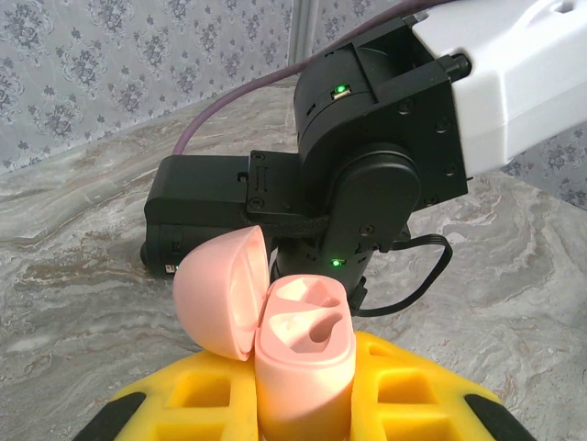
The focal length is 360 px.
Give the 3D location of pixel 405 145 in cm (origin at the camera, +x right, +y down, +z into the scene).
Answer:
(4.1, -2.9, 13.8)

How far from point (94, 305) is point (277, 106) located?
0.49 meters

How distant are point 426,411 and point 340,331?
0.02 meters

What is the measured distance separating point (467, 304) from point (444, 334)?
58 mm

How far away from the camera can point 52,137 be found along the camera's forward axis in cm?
53.3

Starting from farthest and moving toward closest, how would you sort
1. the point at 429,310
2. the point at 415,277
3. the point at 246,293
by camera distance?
the point at 415,277, the point at 429,310, the point at 246,293

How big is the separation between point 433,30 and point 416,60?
0.01m

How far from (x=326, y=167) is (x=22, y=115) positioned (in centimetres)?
53.4

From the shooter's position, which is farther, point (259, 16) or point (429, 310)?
point (259, 16)

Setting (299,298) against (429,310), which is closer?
(299,298)

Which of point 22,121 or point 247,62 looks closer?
point 22,121

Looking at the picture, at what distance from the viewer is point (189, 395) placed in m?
0.07

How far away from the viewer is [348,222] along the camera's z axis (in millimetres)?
151

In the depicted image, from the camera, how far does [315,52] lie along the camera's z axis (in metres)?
0.85

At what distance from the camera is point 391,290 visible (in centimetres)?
42.3

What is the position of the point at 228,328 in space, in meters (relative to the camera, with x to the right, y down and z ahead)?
(-0.012, 0.019, 0.064)

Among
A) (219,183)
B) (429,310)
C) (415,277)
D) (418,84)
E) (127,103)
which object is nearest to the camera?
(418,84)

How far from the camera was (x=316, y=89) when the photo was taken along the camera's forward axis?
159mm

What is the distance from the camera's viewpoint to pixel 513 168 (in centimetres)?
69.5

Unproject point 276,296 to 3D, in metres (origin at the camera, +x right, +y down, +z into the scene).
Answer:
(-0.005, 0.018, 0.088)

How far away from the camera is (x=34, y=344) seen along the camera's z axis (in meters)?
0.33

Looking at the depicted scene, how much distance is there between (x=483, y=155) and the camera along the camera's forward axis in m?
0.14

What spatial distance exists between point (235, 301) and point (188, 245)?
12.3 cm
